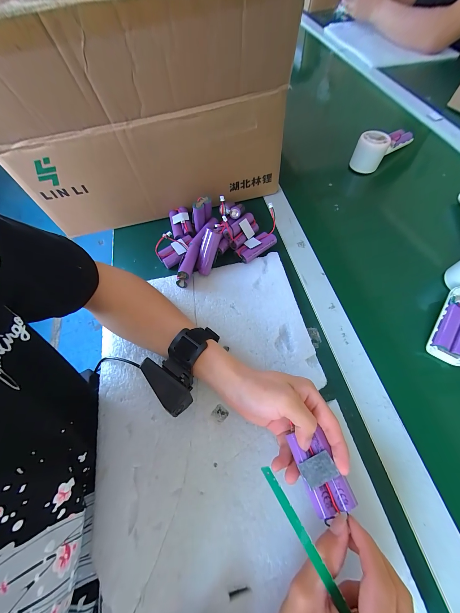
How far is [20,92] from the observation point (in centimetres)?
23.8

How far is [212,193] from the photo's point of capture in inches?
16.22

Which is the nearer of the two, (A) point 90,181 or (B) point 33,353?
(B) point 33,353

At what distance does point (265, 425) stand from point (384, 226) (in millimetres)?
600

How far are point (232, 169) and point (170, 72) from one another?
0.493 feet

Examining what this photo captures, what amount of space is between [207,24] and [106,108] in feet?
0.462

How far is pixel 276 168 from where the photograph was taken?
15.76 inches

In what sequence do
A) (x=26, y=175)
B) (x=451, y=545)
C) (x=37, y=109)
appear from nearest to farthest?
(x=451, y=545) → (x=37, y=109) → (x=26, y=175)

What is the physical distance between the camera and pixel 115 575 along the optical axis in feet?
0.687

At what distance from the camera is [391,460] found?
0.802 feet

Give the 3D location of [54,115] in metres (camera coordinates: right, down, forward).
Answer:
(-0.204, -0.222, 0.264)

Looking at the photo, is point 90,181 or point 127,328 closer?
point 127,328

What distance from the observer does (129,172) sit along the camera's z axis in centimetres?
34.5

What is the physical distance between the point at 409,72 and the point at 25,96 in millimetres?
1071

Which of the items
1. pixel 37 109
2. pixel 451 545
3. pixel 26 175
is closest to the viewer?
pixel 451 545

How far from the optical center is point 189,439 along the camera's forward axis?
258 mm

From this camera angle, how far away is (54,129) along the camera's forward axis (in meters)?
0.277

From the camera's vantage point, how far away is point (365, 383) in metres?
0.280

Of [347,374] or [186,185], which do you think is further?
[186,185]

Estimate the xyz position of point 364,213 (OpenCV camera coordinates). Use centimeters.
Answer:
(34.9, -24.1, 58.8)

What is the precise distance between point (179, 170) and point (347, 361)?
0.379 meters

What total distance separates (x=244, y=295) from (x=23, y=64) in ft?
1.086

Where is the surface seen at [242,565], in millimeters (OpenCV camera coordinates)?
(11, 236, 207)
